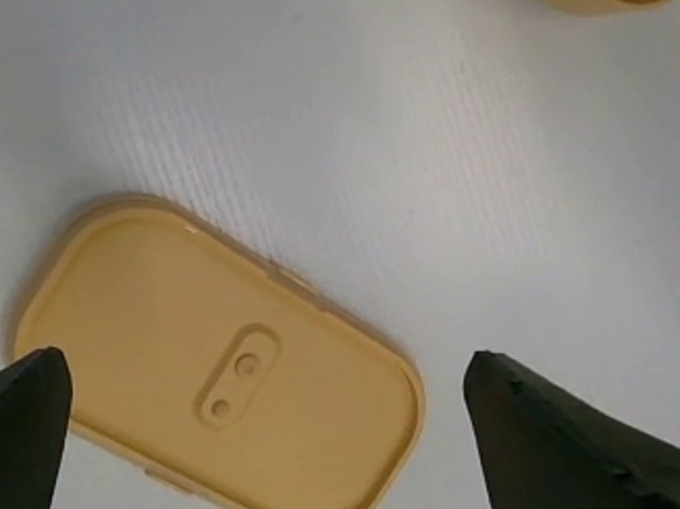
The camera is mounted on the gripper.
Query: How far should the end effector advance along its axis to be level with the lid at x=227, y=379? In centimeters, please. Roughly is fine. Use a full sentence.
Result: For the fingertips to be even with the lid at x=227, y=379, the arm must advance 10 centimeters.
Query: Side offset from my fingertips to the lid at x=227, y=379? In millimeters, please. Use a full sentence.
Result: With respect to the gripper tips, the lateral displacement of the lid at x=227, y=379 is 22 millimeters left.
